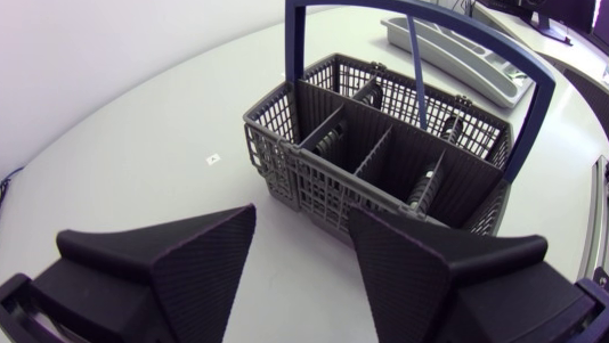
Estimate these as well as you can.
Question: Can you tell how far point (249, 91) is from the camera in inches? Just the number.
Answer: 17.6

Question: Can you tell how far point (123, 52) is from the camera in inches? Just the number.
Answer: 17.9

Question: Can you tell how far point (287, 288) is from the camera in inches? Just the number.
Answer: 9.3

